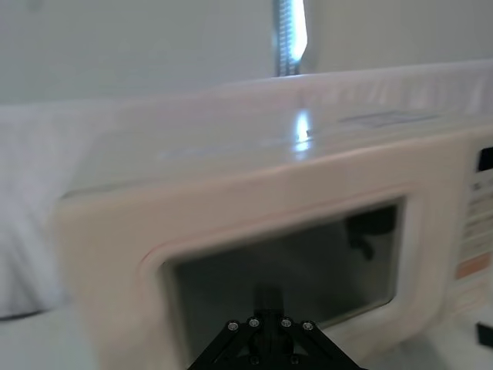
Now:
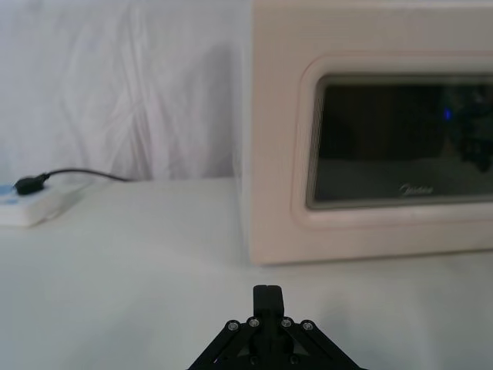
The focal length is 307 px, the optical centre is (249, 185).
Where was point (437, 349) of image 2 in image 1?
out of view
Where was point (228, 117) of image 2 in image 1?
hidden
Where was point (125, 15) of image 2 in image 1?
out of view
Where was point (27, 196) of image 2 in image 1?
out of view
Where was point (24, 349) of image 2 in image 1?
out of view
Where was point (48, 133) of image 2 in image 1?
out of view
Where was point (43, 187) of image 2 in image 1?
out of view
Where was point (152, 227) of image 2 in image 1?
out of view
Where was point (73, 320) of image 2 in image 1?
out of view
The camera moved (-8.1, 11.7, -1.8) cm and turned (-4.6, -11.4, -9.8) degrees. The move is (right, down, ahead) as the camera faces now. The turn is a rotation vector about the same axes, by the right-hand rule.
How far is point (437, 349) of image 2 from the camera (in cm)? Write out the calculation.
Same point in image 1: out of view, so can't triangulate
Estimated depth ≈ 23.6 cm
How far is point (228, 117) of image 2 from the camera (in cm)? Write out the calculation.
Same point in image 1: hidden, so can't triangulate
Estimated depth ≈ 58.4 cm
